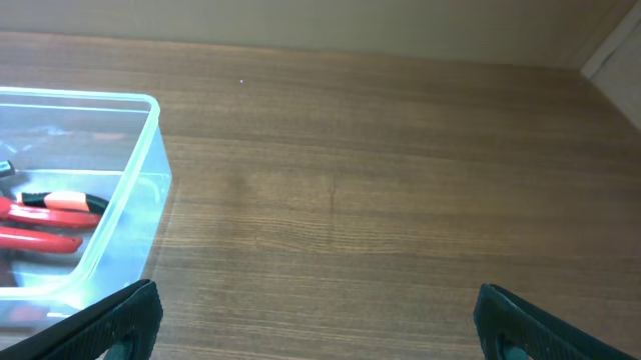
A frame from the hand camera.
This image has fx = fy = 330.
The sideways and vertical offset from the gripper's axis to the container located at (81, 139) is 0.239 m to the left and 0.027 m down.
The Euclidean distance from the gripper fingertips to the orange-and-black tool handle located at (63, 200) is 0.321 m.
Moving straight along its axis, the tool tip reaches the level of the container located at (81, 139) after 0.237 m.
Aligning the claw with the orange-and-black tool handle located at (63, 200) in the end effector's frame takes 0.243 m to the left and 0.075 m down.
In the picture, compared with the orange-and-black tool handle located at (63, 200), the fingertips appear lower.
